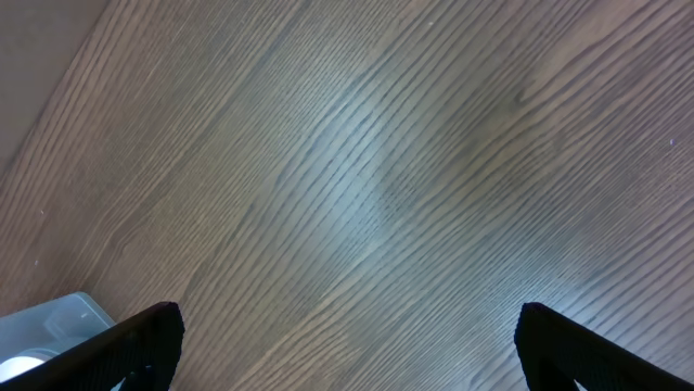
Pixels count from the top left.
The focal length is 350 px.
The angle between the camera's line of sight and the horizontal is 77°.
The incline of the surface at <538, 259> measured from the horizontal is 0°.
